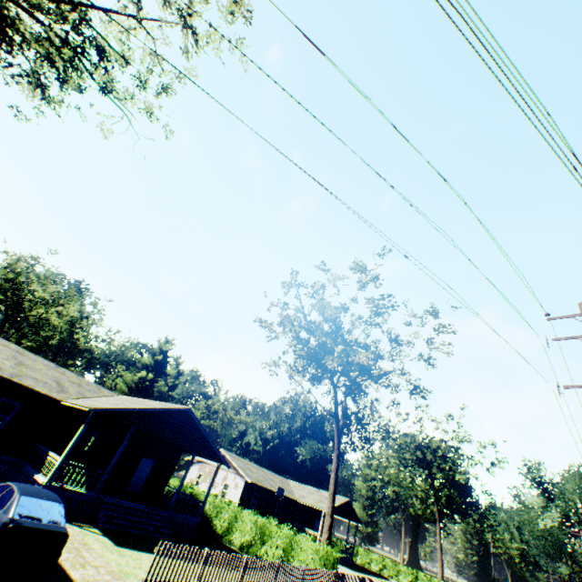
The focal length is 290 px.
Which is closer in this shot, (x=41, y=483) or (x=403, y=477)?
(x=41, y=483)

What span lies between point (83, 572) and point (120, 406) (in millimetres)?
7997

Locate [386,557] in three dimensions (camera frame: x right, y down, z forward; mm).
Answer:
(13522, 37977, 41406)

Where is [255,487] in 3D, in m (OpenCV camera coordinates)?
(-4.16, 23.40, 34.59)

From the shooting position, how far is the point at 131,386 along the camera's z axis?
56750 mm

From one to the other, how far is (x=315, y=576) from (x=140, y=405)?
559 inches

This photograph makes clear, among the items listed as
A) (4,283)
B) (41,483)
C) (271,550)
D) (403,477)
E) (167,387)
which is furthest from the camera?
(403,477)

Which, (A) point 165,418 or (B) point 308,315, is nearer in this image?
(A) point 165,418

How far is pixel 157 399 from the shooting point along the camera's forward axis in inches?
2576

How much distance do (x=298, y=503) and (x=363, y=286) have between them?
3460 centimetres

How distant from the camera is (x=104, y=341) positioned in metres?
70.9

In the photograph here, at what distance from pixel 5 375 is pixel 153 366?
46.9m

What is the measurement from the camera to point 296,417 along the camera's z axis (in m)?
62.2

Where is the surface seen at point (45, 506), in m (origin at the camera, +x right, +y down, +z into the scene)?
(-7.29, 6.42, 8.66)

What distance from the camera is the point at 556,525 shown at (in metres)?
70.7

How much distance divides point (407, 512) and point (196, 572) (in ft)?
233

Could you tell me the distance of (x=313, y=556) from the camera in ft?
60.3

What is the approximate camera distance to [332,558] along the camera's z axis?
18016mm

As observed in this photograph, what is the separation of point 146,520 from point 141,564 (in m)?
5.43

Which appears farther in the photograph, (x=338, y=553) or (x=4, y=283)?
(x=4, y=283)

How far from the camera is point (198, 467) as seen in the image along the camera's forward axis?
3844 cm

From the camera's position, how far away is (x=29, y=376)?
17844mm

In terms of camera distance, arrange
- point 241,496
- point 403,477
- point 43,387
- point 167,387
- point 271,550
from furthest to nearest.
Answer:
point 403,477, point 167,387, point 241,496, point 271,550, point 43,387
